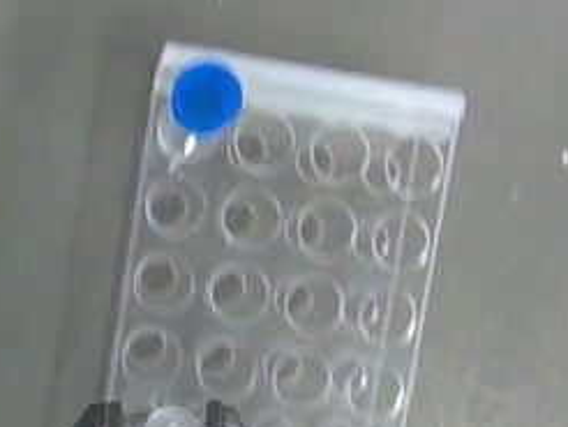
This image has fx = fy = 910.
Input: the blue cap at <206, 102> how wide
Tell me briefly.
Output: I'd put it at 0.5 inches.
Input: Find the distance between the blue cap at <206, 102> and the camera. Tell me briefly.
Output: I'd estimate 6.5 inches.
